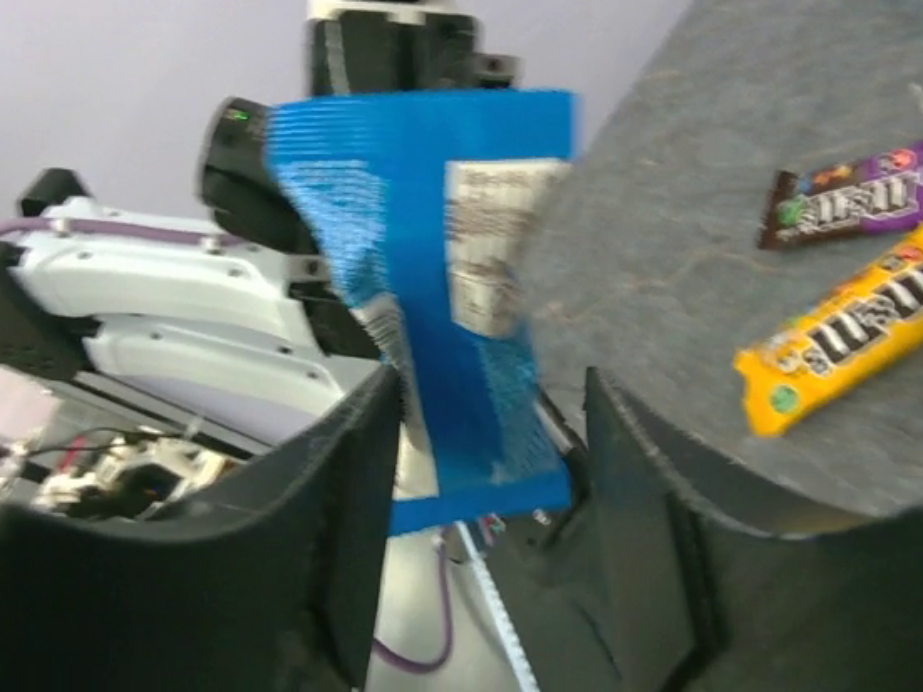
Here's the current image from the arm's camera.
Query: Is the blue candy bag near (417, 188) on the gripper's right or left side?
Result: Left.
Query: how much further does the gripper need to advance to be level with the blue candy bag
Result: Around 18 millimetres.
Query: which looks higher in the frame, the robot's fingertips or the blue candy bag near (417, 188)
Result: The blue candy bag near (417, 188).
